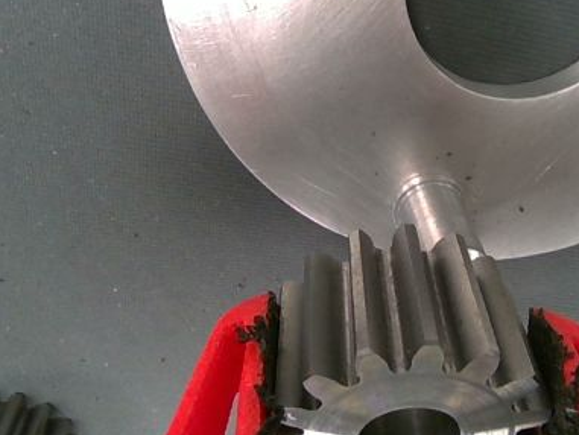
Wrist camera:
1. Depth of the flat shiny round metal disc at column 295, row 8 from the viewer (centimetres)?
10.2cm
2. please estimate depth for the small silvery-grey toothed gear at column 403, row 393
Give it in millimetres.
79mm
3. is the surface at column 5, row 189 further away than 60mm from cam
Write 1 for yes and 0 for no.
1
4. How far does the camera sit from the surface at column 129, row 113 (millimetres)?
122mm
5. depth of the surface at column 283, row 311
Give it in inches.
3.6in
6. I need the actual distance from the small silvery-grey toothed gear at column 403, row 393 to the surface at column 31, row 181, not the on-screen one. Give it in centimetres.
9.3cm
